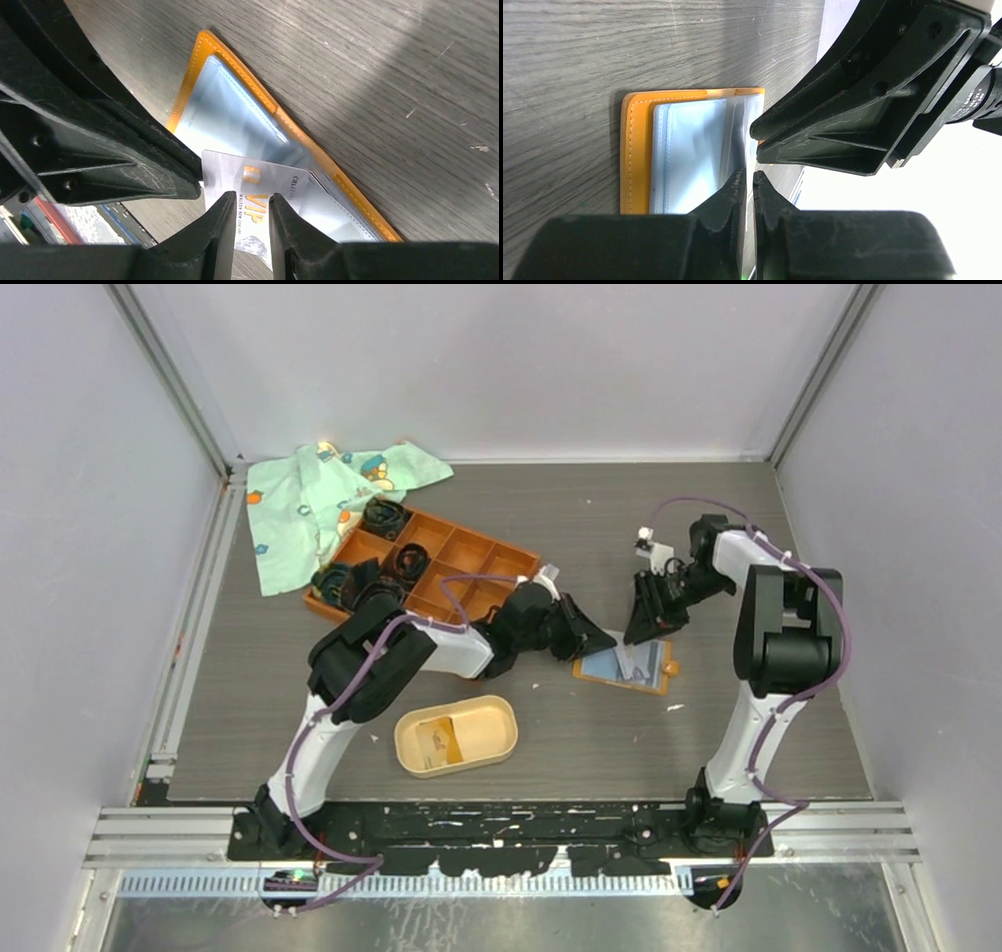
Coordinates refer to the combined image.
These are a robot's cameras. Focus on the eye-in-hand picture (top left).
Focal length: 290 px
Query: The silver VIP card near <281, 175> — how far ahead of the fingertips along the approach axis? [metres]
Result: 0.009
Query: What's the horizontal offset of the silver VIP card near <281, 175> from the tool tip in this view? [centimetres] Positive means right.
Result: +1.6
